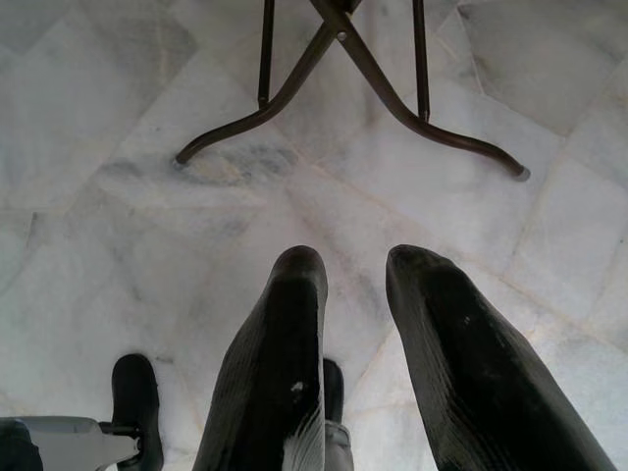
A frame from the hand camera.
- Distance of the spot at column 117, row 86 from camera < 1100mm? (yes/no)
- yes
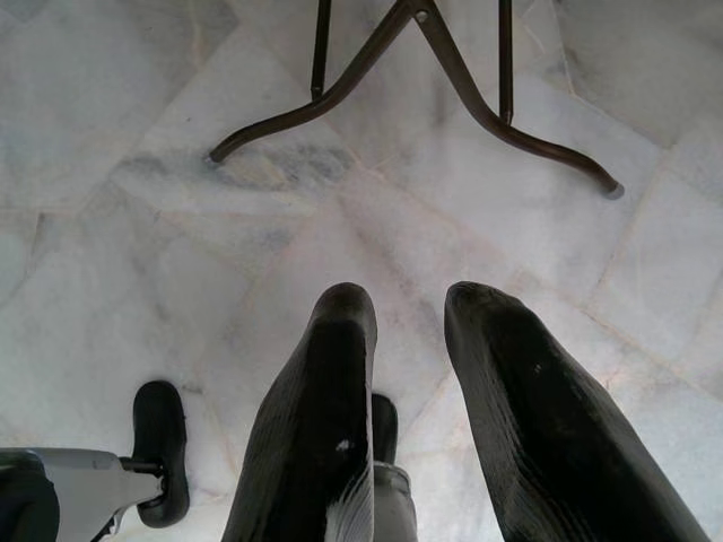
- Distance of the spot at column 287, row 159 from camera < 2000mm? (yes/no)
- yes
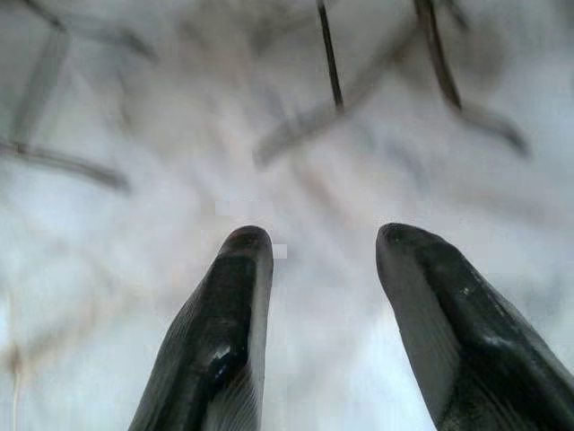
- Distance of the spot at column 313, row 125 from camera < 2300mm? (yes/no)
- yes
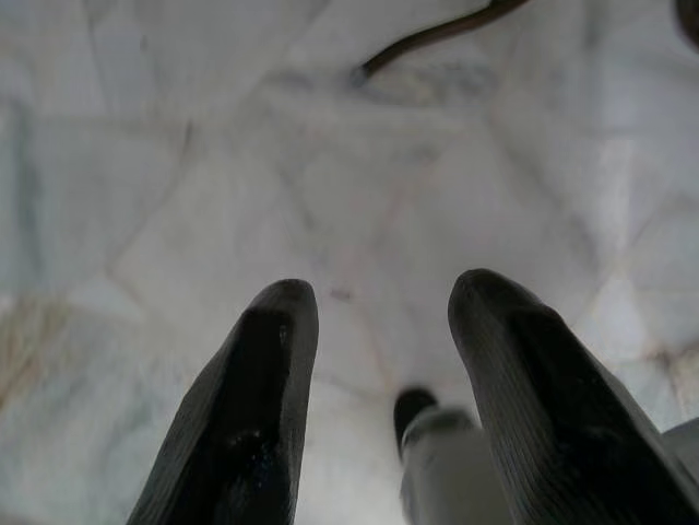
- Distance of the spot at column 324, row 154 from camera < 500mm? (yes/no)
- no
